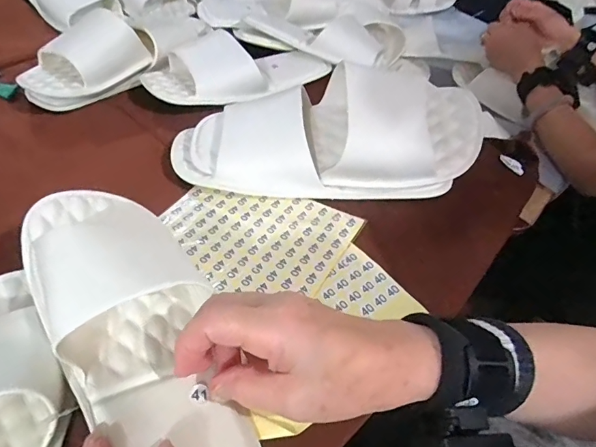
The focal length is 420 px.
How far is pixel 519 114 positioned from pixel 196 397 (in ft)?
2.19

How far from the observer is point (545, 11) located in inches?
29.19

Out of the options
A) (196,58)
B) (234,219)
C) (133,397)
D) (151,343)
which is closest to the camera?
(133,397)

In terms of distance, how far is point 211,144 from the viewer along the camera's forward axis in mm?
400

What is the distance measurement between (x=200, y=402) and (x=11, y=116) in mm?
407

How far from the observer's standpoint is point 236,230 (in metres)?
0.36

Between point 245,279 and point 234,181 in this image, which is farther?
point 234,181

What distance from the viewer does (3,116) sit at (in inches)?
18.38

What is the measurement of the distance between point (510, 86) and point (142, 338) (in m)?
0.69

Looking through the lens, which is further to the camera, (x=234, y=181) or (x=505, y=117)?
(x=505, y=117)

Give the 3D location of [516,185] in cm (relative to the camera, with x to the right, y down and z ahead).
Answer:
(22.4, -3.9, 42.9)

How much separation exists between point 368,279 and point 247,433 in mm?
144

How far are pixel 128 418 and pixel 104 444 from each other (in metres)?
0.02

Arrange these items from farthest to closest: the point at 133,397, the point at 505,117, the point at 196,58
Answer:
1. the point at 505,117
2. the point at 196,58
3. the point at 133,397

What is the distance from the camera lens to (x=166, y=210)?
379 mm

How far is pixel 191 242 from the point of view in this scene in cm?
35.4

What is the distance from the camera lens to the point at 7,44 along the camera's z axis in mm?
599

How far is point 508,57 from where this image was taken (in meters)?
0.71

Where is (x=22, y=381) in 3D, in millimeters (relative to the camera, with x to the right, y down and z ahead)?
(-150, 87, 229)

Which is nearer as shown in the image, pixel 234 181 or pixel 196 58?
pixel 234 181

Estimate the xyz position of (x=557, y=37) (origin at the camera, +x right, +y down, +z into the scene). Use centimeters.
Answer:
(46.7, -33.5, 75.5)

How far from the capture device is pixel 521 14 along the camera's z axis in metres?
0.76

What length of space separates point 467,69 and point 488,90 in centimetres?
6.8
